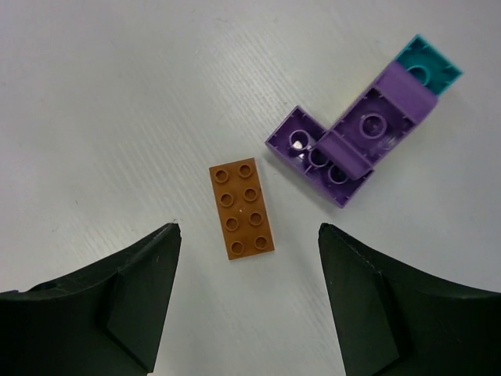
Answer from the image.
How far ahead of your fingertips is the teal brick located at x=429, y=64, counting only the way the gripper faces? Use inches.
2.9 inches.
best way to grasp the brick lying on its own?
Pinch it across its long sides.
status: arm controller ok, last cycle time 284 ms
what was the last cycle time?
The last cycle time was 284 ms.
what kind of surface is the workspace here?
It's a plain, smooth, pale grey surface.
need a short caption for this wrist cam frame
A gripper hovers over a few toy building bricks.
